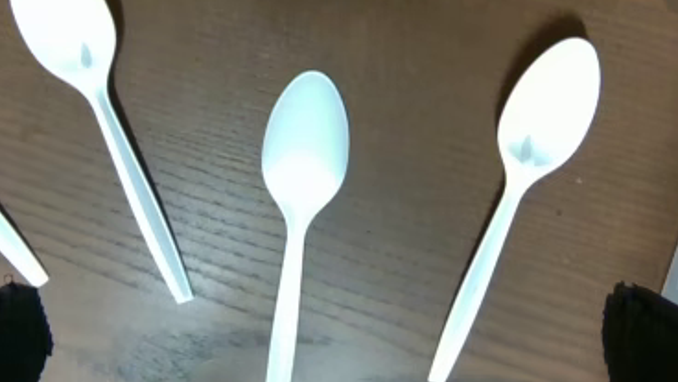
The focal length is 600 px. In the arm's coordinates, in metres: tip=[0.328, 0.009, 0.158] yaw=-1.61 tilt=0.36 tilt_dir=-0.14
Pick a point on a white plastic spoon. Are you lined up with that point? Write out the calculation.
White plastic spoon: pixel (306, 135)
Spot straight below the gripper: (299, 146)
Gap right in the image ≈ 0.003 m
Gap up in the image ≈ 0.005 m
Image right, in the arm's axes = (cos(yaw), sin(yaw)) = (cos(-1.61), sin(-1.61)) = (-0.039, -0.999)
Image up, in the arm's axes = (-sin(yaw), cos(yaw)) = (0.999, -0.039)
Move = gap right × image right + gap up × image up = 0.003 × (-0.039, -0.999) + 0.005 × (0.999, -0.039) = (0.005, -0.003) m
Target = tip + move = (0.328, 0.009) + (0.005, -0.003) = (0.333, 0.006) m
Distance to move = √(0.005² + (-0.003)²) = 0.006 m
Lined up (within 0.02 m)? 0.006 < 0.02, so yes
